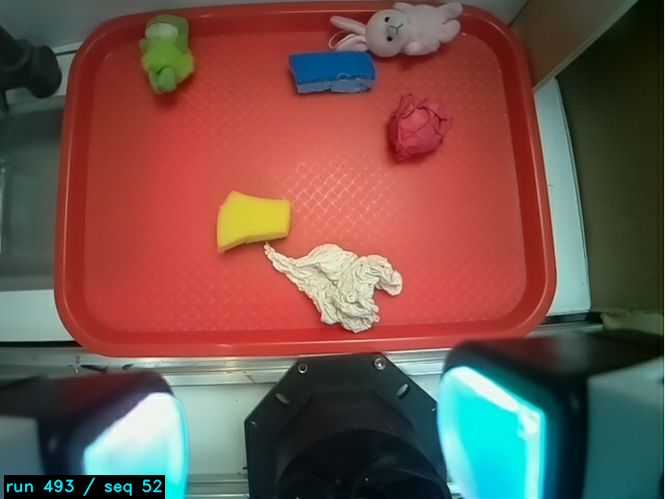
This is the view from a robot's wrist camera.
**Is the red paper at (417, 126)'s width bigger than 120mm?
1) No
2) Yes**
1

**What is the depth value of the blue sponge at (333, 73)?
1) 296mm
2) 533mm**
1

